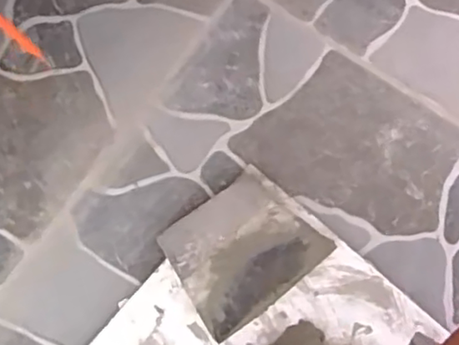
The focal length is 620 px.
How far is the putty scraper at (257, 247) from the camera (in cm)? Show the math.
Edge pixels: (208, 332), (333, 240)
Physical size: about 10.5 cm
Size in pixels = sqrt((333 - 208)^2 + (332 - 240)^2) = 155 px
Depth = focal length * physical size / size in pixels = 620 * 10.5 / 155 = 42.0 cm
